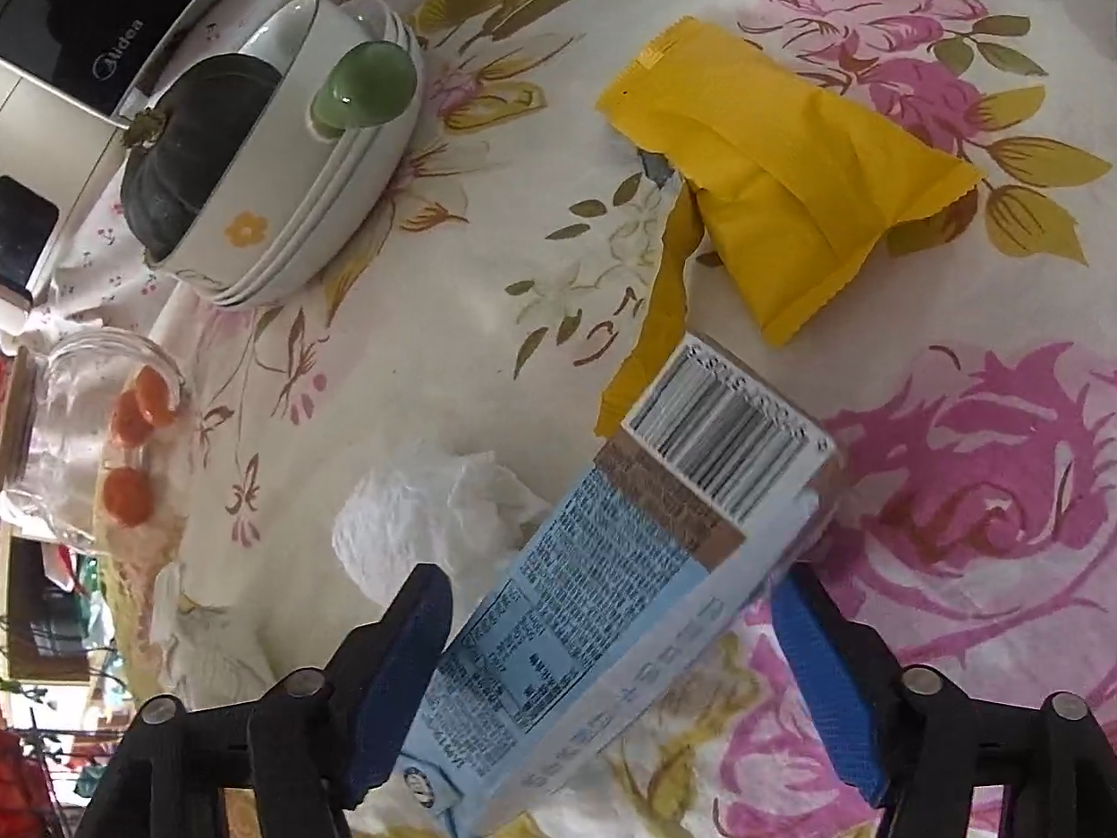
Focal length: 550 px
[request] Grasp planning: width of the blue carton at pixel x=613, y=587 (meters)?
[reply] Around 0.038 m, I'd say.
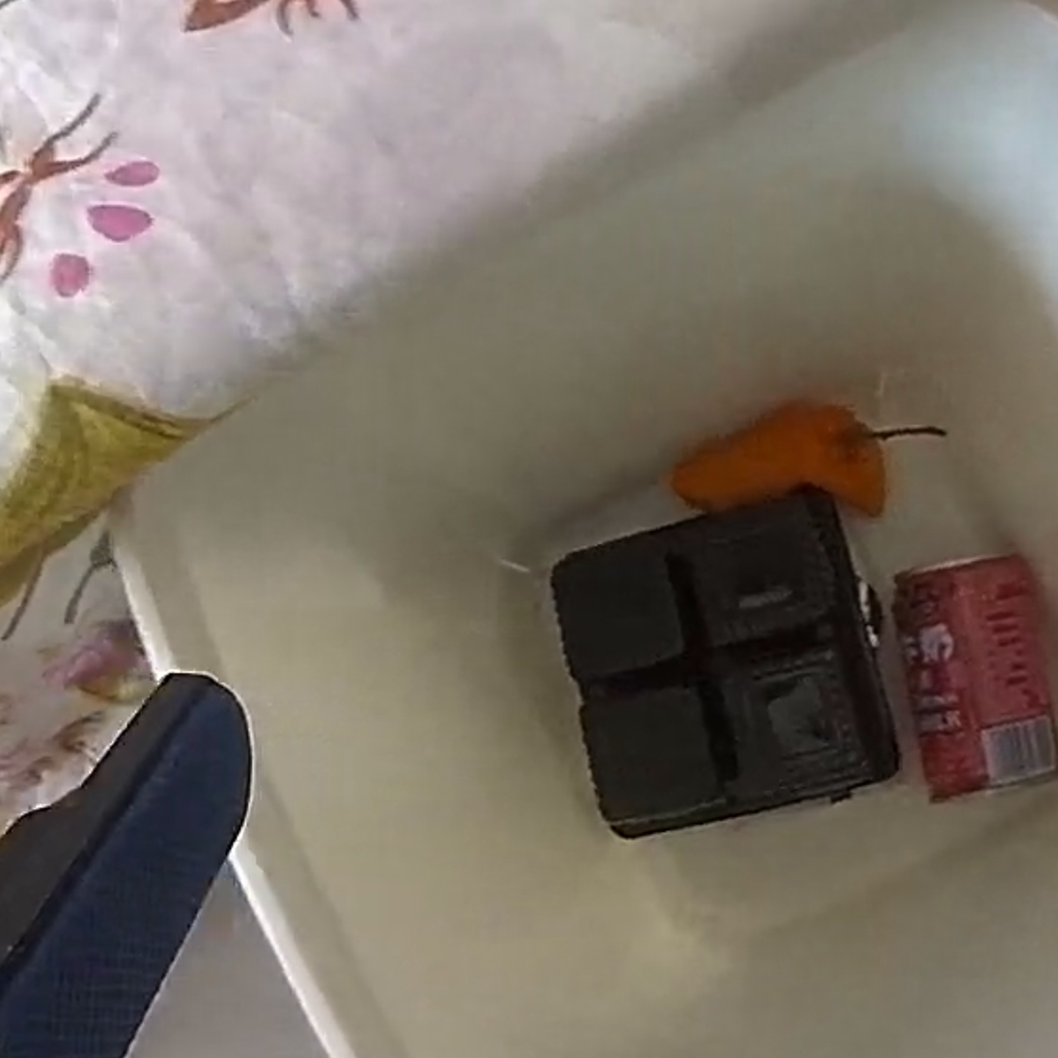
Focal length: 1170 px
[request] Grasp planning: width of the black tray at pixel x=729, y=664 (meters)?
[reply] Around 0.110 m, I'd say.
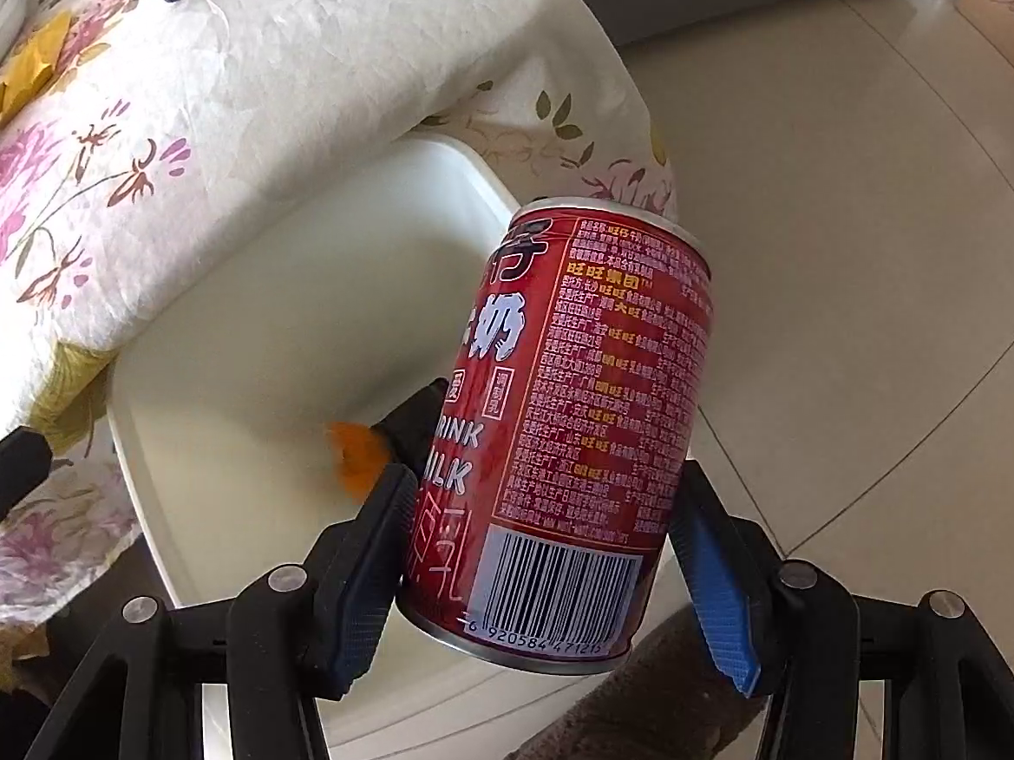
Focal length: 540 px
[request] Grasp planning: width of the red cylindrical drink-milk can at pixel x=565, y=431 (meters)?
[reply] Around 0.046 m, I'd say.
